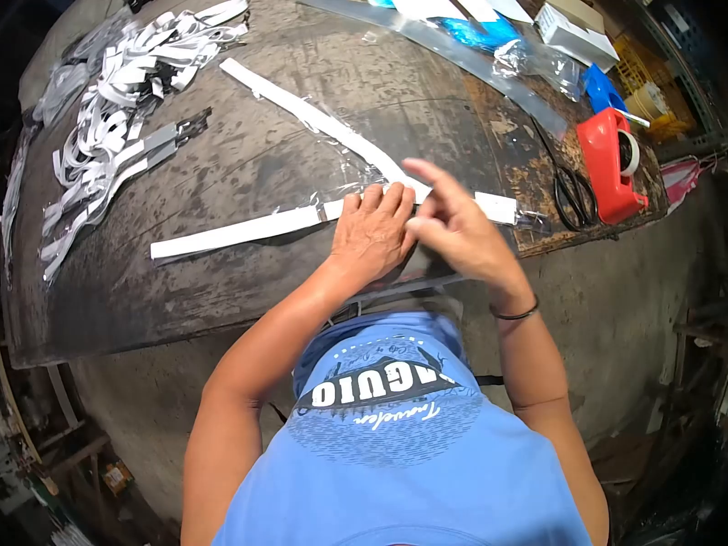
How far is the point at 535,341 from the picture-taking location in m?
0.27

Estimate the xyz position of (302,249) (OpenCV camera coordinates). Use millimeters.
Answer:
(-89, -35, 400)

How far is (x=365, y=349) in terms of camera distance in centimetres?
34.8

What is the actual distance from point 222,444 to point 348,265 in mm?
251

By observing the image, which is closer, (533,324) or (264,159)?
(533,324)

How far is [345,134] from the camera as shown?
0.39 meters

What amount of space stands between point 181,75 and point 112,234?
36.6 centimetres

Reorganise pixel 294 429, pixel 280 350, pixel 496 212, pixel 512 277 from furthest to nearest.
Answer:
pixel 496 212 → pixel 280 350 → pixel 512 277 → pixel 294 429

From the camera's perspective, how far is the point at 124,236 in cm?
39.8

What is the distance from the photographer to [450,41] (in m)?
0.38

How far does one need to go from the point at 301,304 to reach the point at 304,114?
0.30m

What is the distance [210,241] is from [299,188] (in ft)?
0.53

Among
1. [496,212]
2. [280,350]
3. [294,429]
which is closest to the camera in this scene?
[294,429]

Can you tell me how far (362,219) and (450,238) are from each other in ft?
0.41

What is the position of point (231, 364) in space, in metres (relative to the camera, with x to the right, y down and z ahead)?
(-0.150, 0.104, 0.281)

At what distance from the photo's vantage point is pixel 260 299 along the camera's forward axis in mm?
394

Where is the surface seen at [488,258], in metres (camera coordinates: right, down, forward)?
(0.121, -0.015, 0.253)

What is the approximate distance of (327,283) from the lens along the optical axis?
335 mm

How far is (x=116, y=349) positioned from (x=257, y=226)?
0.43 m

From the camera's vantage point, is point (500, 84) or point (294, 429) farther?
point (500, 84)

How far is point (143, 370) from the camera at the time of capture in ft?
3.86

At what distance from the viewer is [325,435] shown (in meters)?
0.22

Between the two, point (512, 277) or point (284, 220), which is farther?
point (284, 220)
